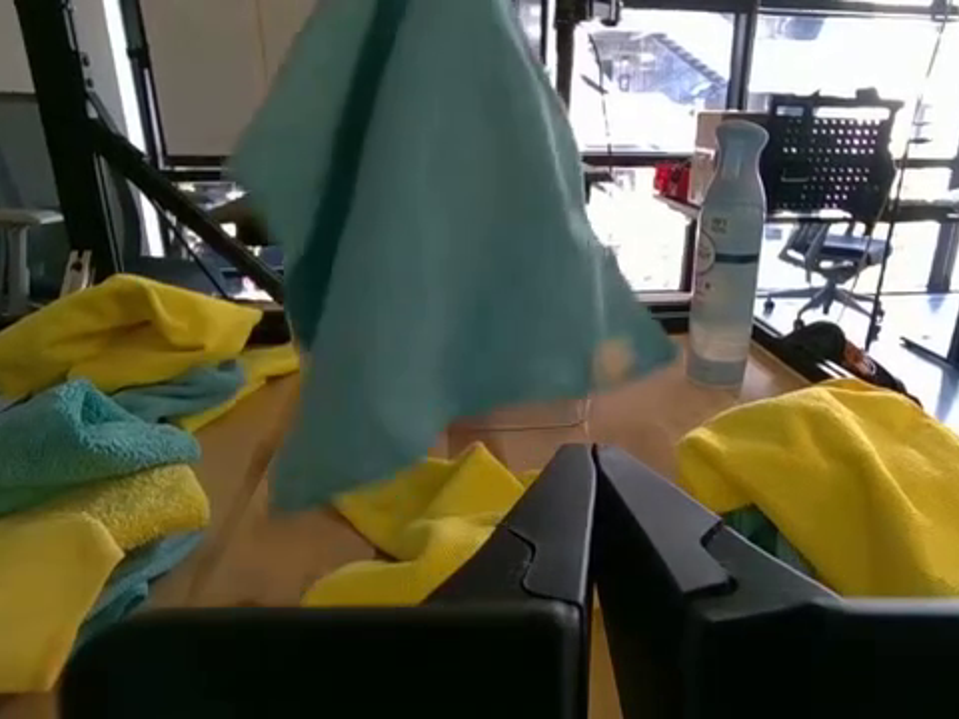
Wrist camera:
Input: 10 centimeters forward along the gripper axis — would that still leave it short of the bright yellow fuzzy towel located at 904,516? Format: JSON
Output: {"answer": true}
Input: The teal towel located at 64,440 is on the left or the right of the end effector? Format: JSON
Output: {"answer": "left"}
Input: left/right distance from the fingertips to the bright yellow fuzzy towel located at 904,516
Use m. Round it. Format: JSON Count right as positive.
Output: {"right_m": 0.16}
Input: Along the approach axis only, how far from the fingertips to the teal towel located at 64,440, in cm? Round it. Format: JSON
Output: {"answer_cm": 20}
